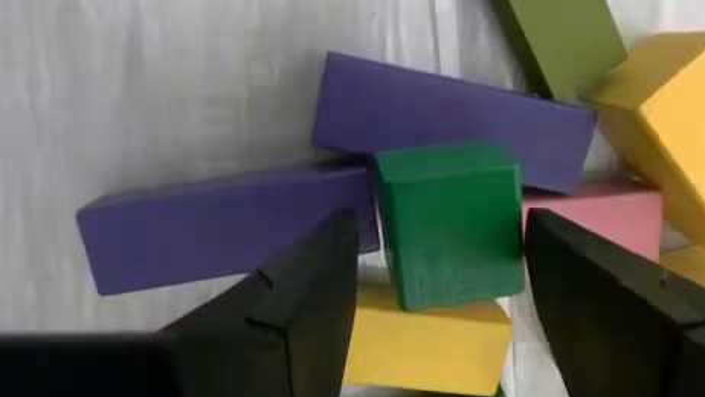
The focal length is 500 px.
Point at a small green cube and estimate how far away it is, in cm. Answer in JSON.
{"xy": [449, 193], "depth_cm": 10.4}
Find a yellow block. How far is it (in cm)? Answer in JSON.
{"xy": [693, 127], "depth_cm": 12.6}
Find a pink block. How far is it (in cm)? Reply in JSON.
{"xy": [615, 206], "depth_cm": 14.4}
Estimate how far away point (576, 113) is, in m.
0.138
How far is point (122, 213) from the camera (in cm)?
12.8
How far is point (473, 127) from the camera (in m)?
0.135
